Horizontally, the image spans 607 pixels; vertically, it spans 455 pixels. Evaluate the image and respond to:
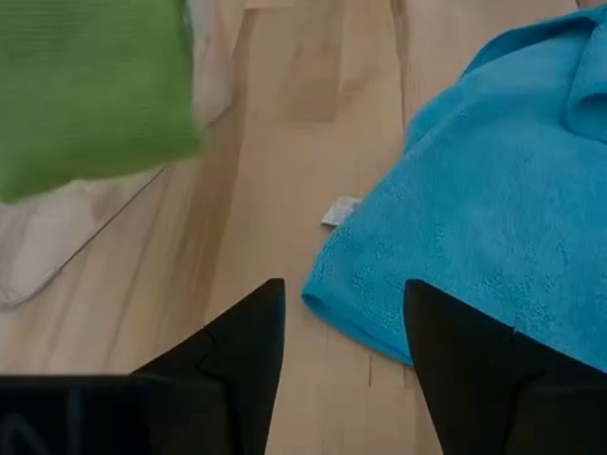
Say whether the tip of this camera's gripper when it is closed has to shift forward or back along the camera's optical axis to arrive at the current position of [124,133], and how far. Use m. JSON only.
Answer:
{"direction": "forward", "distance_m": 0.054}

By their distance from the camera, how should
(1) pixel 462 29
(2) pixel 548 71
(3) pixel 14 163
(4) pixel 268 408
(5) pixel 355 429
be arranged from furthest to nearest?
(1) pixel 462 29 → (2) pixel 548 71 → (5) pixel 355 429 → (3) pixel 14 163 → (4) pixel 268 408

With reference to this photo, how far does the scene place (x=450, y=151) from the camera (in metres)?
0.234

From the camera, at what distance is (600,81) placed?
0.722ft

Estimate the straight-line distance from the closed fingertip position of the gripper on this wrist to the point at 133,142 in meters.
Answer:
0.113

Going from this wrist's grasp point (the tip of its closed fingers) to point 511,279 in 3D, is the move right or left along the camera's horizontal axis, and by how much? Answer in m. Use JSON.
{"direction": "right", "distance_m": 0.086}

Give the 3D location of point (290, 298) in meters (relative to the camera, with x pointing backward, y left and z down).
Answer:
(-0.224, 0.007, 0.039)

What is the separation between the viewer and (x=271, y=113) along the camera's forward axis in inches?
11.95

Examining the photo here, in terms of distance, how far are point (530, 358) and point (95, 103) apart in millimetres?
163

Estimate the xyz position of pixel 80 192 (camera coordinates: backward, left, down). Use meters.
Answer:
(-0.291, 0.157, -0.024)

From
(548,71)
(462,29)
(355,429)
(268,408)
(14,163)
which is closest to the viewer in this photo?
(268,408)

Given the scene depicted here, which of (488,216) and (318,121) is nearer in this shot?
(488,216)

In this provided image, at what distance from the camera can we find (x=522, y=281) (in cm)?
18.9

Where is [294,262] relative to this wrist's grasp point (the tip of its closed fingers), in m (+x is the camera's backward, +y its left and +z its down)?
(-0.126, 0.019, 0.000)

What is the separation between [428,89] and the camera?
292 mm

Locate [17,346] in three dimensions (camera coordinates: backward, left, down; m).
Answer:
(-0.235, 0.163, 0.068)

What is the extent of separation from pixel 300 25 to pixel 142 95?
0.241m

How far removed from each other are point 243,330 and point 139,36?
127 millimetres

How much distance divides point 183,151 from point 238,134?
0.128 meters

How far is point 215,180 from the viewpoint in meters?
0.277

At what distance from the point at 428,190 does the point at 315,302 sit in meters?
0.089

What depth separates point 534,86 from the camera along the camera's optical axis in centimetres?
24.0

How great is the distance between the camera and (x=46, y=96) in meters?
0.152

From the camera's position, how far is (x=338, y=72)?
0.316m

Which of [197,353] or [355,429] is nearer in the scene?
[197,353]

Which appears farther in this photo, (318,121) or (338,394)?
(318,121)
